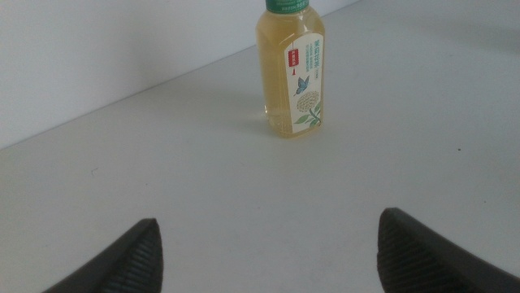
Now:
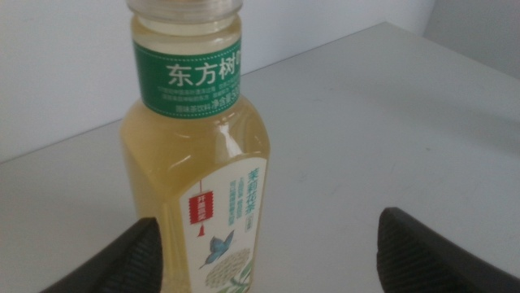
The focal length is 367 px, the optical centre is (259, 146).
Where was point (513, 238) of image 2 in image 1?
[500, 101]
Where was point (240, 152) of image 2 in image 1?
[309, 30]
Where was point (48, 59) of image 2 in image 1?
[202, 12]
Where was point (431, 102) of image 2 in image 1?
[466, 24]
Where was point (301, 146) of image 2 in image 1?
[358, 58]
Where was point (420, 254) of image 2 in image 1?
on the gripper
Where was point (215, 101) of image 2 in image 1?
[298, 4]
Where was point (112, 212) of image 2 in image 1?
[242, 96]
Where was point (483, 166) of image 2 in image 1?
[494, 62]
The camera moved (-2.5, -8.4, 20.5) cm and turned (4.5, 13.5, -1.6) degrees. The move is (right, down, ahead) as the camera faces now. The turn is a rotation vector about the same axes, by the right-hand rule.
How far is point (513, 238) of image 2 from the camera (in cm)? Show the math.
Match in image 1: (500, 101)
Lens distortion: small
Corrected for the turn = (500, 101) rotated by (-4.5, -13.5, 1.6) degrees = (391, 138)
Parallax in x = 391 - 513 = -122 px
Pixels from centre = 391 - 259 = 132 px
Depth = (focal length · move right - pixels from centre · move ahead) / parallax = (367 · (-2.5) - 132 · 20.5) / (-122) = (-917.5 - 2706) / (-122) = -3623.5 / (-122) = 29.7 cm
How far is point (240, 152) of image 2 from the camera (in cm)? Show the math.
Match in image 1: (309, 30)
Lens distortion: small
Corrected for the turn = (309, 30) rotated by (-4.5, -13.5, 1.6) degrees = (225, 62)
Parallax in y = 62 - 152 = -90 px
Pixels from centre = 62 - 146 = -84 px
Depth = (focal length · move down - pixels from centre · move ahead) / parallax = (367 · (-8.4) - (-84) · 20.5) / (-90) = (-3082.8 - (-1722)) / (-90) = -1360.8 / (-90) = 15.1 cm
